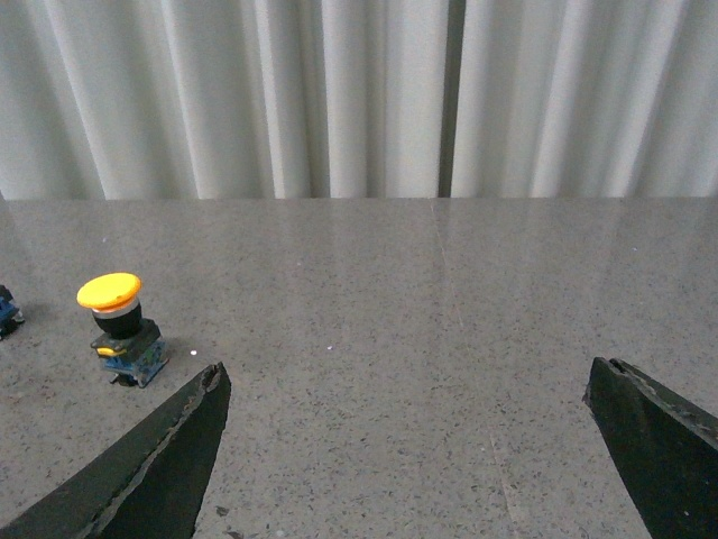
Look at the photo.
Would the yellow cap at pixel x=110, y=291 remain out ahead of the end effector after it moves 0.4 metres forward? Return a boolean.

false

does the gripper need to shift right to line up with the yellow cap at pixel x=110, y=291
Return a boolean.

false

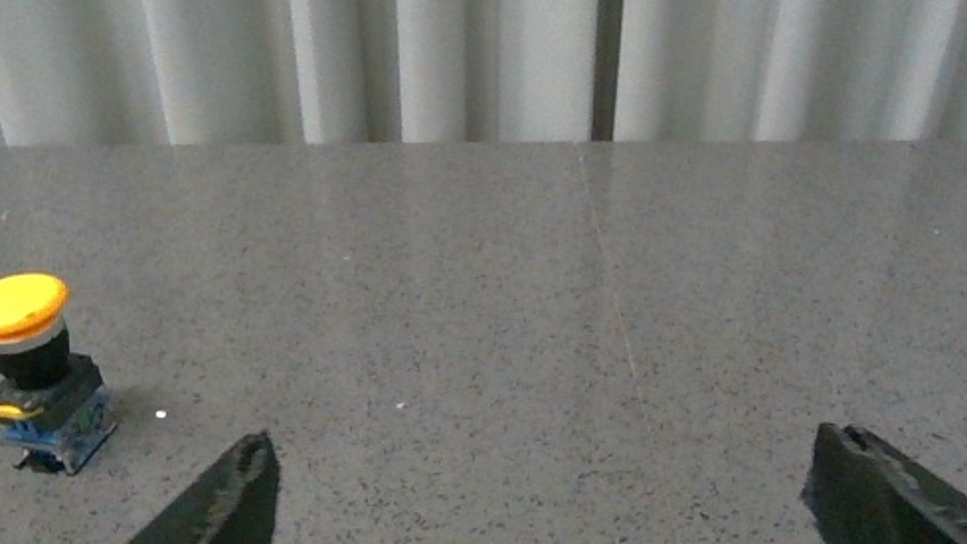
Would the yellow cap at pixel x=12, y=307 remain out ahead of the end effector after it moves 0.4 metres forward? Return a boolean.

false

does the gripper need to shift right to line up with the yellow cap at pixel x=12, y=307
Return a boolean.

false

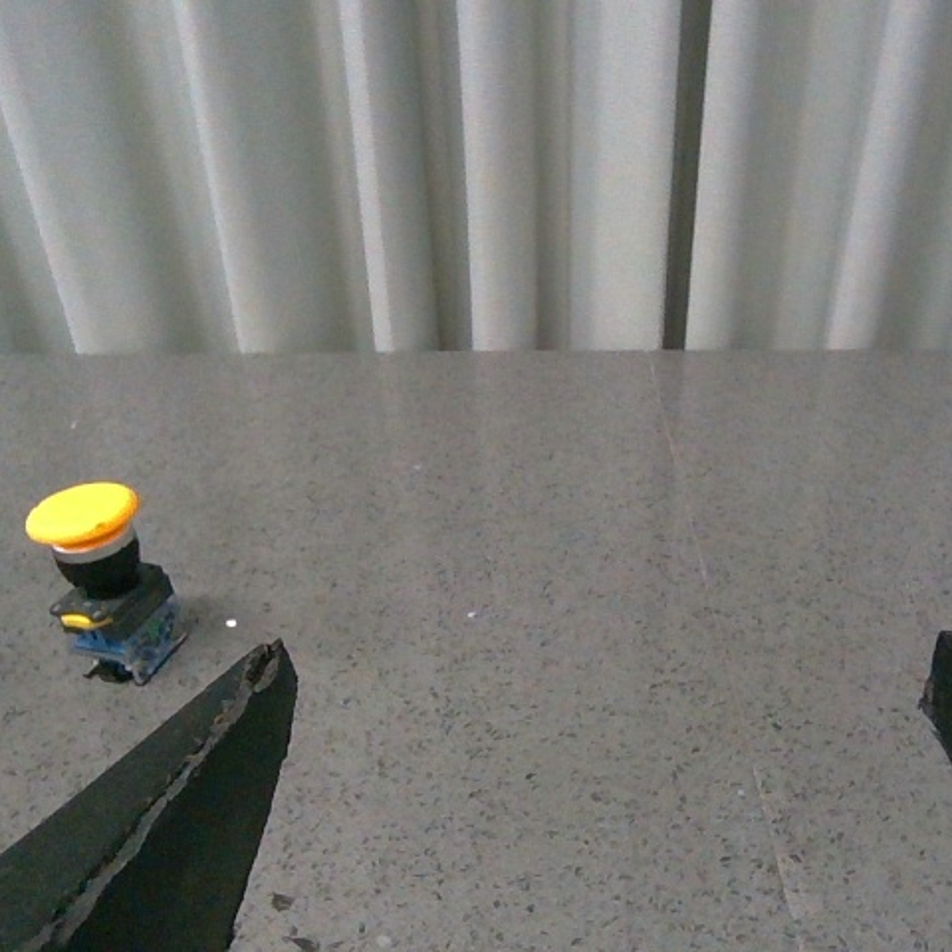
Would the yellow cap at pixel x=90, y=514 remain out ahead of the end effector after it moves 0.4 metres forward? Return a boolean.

false

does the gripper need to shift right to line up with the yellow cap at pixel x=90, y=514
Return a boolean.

false

